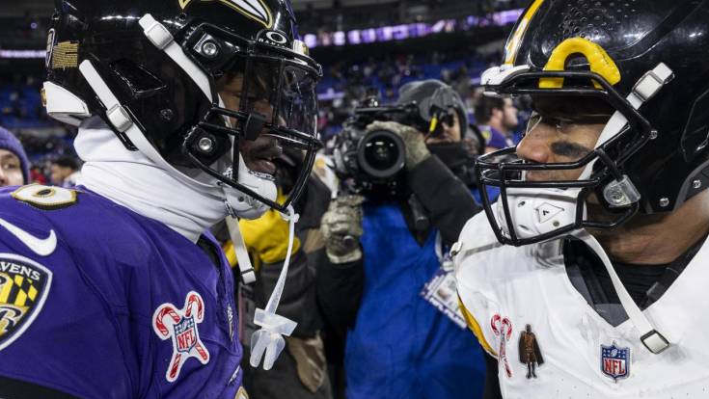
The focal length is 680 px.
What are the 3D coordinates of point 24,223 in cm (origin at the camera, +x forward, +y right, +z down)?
(111, -53, 4)

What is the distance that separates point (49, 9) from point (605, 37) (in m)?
38.6

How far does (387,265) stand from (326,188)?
46 cm

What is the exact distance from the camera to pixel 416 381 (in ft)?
8.57

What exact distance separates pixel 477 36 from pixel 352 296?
33.7 m

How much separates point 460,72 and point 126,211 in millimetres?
30476

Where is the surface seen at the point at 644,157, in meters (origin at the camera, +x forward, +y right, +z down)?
(1.36, 0.59, -0.09)

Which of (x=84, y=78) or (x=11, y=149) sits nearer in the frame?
(x=84, y=78)

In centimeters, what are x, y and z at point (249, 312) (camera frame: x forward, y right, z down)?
(241, -37, 40)

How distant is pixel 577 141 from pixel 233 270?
1.34 meters

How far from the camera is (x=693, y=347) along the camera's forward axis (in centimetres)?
124

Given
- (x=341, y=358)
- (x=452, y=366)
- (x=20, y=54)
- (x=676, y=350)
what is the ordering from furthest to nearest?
(x=20, y=54)
(x=341, y=358)
(x=452, y=366)
(x=676, y=350)

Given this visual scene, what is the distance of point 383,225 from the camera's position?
9.10 ft

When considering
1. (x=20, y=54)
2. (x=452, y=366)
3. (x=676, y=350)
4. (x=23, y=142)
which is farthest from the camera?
(x=20, y=54)

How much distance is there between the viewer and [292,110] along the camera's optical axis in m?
1.61

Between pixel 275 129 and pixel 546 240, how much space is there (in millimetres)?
623

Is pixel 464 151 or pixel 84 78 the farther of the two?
pixel 464 151

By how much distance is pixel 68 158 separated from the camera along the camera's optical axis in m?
8.42

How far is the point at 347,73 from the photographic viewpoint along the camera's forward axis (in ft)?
118

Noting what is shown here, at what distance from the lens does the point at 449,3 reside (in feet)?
118

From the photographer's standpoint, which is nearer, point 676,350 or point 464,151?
point 676,350

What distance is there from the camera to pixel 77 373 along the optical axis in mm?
1012

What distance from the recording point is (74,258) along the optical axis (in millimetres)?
1112
